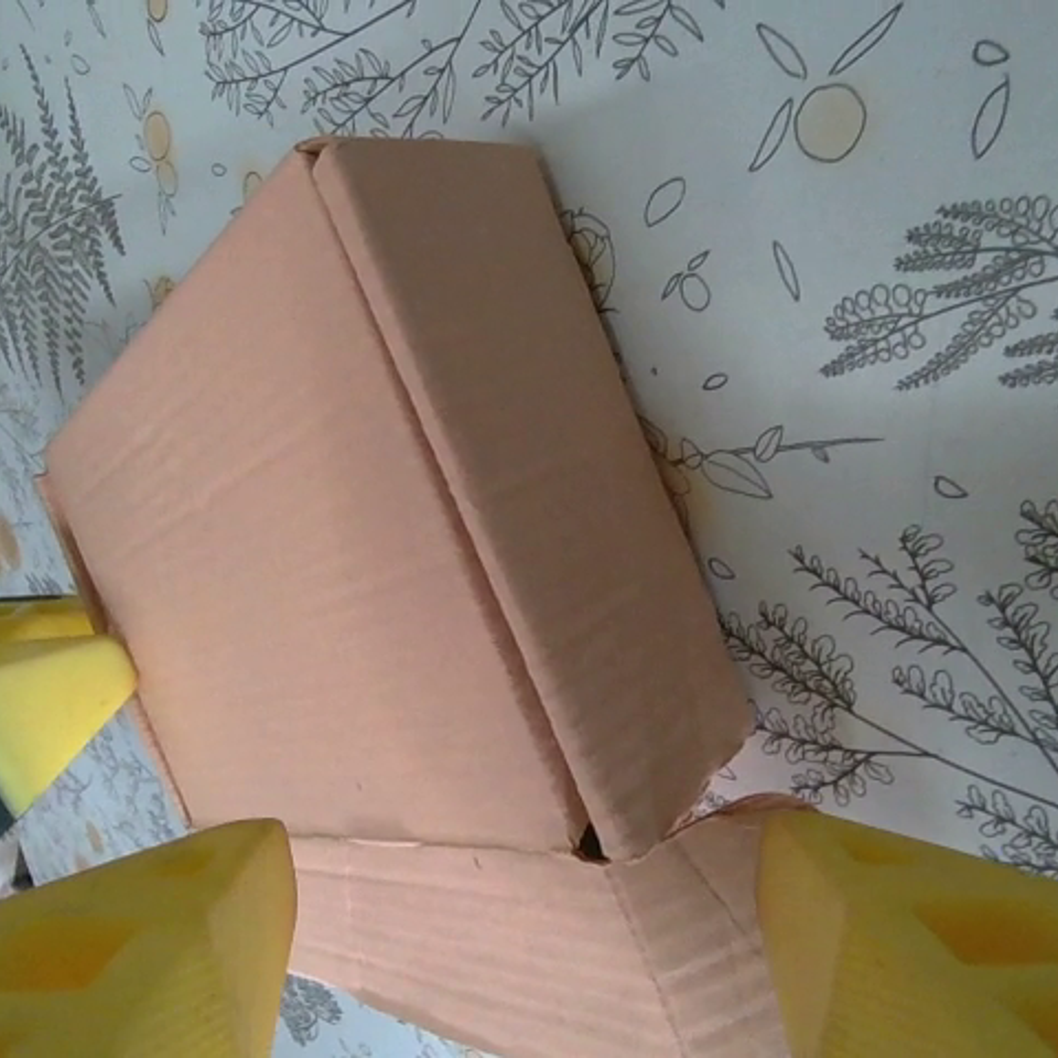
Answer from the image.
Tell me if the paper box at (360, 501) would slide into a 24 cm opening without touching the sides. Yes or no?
yes
